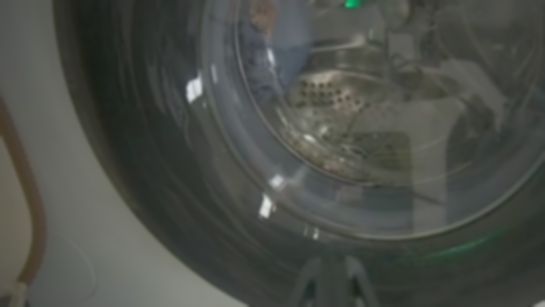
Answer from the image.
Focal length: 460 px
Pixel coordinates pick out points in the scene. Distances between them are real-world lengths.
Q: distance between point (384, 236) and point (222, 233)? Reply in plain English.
Looks like 14.2 centimeters.

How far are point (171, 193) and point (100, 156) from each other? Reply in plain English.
Close to 6.3 centimeters.

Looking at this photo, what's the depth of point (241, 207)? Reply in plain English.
Roughly 39.8 centimeters.

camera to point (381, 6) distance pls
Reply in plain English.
36.4 centimeters, roughly.

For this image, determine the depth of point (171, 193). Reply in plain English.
It's 39.0 centimeters away.

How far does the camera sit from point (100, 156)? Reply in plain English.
Roughly 38.8 centimeters from the viewpoint.

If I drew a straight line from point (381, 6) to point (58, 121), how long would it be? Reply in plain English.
Best guess: 29.8 centimeters.

